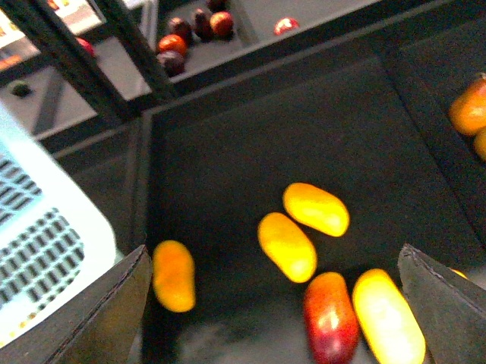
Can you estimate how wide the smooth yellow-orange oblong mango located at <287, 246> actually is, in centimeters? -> 6.4 centimeters
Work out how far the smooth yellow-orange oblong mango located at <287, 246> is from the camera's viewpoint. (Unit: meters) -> 0.448 meters
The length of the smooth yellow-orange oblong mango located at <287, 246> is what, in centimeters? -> 11.4 centimeters
